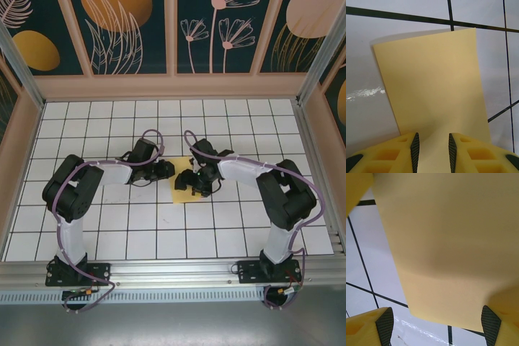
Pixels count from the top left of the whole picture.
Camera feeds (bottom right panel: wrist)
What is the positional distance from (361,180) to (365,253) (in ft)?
0.279

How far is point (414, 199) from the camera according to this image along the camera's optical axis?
0.300 feet

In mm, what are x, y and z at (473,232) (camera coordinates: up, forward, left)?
(16, 81, -24)

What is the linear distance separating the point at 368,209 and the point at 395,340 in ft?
0.566

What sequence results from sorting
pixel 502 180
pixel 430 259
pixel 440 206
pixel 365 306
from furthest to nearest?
pixel 365 306, pixel 430 259, pixel 440 206, pixel 502 180

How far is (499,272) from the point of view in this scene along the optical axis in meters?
0.083

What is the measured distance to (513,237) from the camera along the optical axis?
72mm

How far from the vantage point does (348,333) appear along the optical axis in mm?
70

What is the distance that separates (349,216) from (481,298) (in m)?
0.134

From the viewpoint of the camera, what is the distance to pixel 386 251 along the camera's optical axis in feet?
0.416

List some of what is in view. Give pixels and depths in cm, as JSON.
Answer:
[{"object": "sheet", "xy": [456, 245], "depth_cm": 9.0}]

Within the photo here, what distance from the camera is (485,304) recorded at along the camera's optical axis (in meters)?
0.097

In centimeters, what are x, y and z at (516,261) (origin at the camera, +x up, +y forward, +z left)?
(-0.1, 7.6, -4.5)

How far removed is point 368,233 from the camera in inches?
5.08

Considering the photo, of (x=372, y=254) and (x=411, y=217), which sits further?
(x=372, y=254)

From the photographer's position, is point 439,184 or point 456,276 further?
point 456,276

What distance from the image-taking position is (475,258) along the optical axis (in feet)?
0.286

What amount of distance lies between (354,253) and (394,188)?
9.4cm
